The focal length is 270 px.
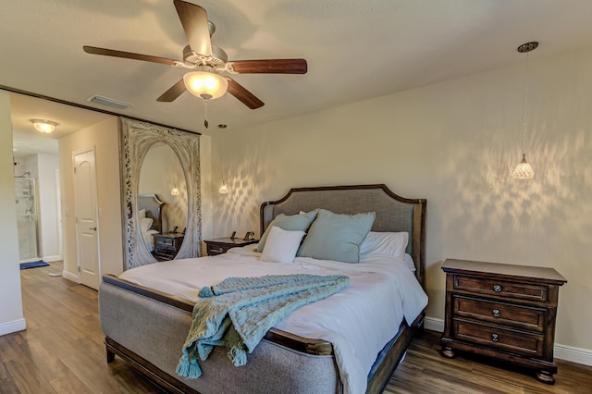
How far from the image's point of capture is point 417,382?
1.96m

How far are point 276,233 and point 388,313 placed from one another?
4.38 ft

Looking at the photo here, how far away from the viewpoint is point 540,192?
2.32 meters

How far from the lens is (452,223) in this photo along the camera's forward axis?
269cm

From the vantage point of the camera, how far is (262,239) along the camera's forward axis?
10.2ft

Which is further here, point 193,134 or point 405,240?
point 193,134

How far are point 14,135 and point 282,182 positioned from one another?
4.55 meters

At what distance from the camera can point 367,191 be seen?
10.0 ft

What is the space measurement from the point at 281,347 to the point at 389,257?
5.25 feet

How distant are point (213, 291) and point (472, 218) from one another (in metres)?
2.39

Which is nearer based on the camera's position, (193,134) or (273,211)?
(273,211)

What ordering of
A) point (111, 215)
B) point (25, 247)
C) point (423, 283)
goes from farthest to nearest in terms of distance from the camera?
1. point (25, 247)
2. point (111, 215)
3. point (423, 283)

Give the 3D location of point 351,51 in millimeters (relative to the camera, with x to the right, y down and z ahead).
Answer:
(432, -1144, 2160)

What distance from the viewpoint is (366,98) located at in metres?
3.13

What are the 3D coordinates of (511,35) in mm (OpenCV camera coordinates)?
(1555, -1162, 1979)

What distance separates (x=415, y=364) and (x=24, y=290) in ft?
17.8

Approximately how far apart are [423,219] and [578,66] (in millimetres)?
1704

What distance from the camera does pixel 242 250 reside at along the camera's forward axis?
10.4ft

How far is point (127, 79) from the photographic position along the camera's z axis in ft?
8.41

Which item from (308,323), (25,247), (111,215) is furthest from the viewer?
(25,247)

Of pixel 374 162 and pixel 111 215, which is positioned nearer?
pixel 374 162

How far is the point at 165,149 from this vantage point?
13.7ft

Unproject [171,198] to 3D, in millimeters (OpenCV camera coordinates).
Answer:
(-1921, 21, 4246)
